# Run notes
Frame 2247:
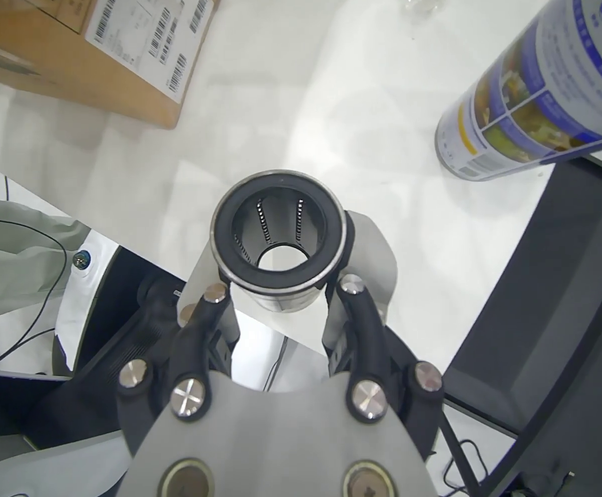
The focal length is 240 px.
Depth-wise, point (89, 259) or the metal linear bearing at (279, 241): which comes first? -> metal linear bearing at (279, 241)
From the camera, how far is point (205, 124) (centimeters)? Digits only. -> 21.8
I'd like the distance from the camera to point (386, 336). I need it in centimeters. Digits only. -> 7.8
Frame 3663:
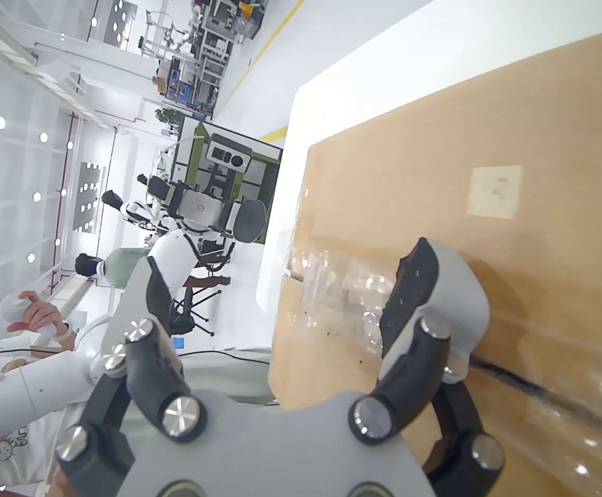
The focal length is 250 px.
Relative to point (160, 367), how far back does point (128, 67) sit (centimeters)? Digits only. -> 395.1
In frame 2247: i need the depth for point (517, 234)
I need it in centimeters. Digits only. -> 18.4
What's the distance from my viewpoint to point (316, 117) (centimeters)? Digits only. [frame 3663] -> 53.3
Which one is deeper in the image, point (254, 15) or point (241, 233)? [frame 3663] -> point (254, 15)
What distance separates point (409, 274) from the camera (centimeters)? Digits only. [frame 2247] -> 20.4
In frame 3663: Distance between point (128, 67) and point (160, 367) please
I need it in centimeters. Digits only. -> 594.0
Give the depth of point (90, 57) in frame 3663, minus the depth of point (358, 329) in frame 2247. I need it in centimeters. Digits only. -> 365.4
